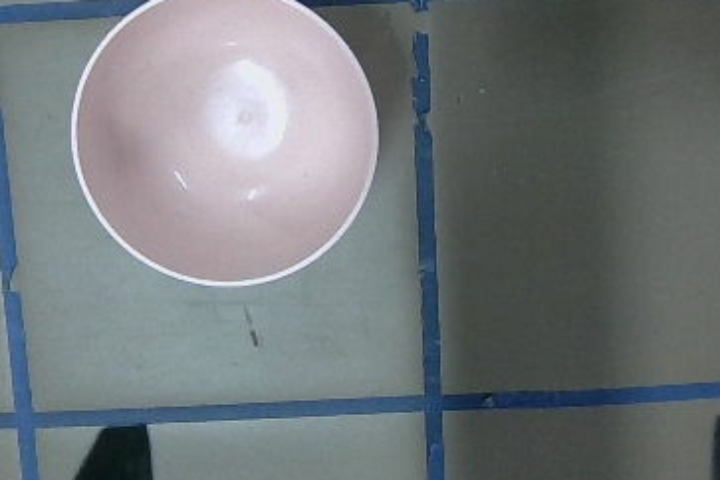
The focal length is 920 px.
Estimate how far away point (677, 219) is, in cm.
51.6
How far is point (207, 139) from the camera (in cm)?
50.4
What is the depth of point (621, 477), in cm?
53.7
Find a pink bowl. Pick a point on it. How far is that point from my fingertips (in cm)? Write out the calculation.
Where the fingertips would meet: at (425, 445), depth ≈ 16.0 cm
Pink bowl: at (223, 114), depth ≈ 50.3 cm
Forward = object depth - fingertip depth = 50.3 - 16.0 = 34.3 cm
Right of the fingertips ≈ -8.6 cm
Down from the fingertips ≈ -5.7 cm
Straight-line distance = √(forward² + right² + down²) = √(34.3² + (-8.6)² + (-5.7)²) = 35.8 cm
